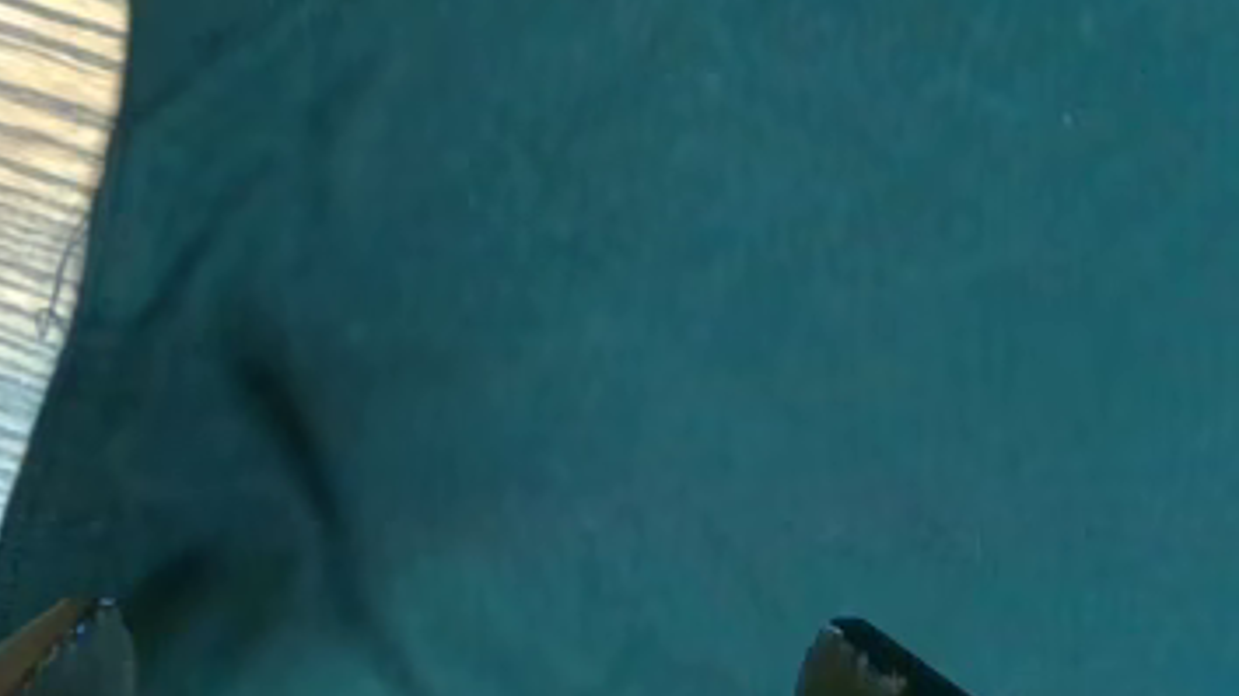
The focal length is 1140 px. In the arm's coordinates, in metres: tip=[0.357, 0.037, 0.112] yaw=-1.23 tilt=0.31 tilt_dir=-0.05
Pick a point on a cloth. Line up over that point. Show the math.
Cloth: at (845, 197)
Spot straight below the gripper: (391, 326)
Offset right in the picture ≈ 0.087 m
Offset up in the picture ≈ 0.024 m
Picture right, in the arm's axes = (cos(yaw), sin(yaw)) = (cos(-1.23), sin(-1.23)) = (0.334, -0.942)
Picture up, in the arm's axes = (-sin(yaw), cos(yaw)) = (0.942, 0.334)
Move = offset right * picture right + offset up * picture up = 0.087 * (0.334, -0.942) + 0.024 * (0.942, 0.334) = (0.052, -0.074) m
New position = tip + move = (0.357, 0.037) + (0.052, -0.074) = (0.409, -0.037) m
Length of the move = sqrt(0.052^2 + (-0.074)^2) = 0.090 m
Already lined up (within 0.02 m)? 0.090 >= 0.02, so no
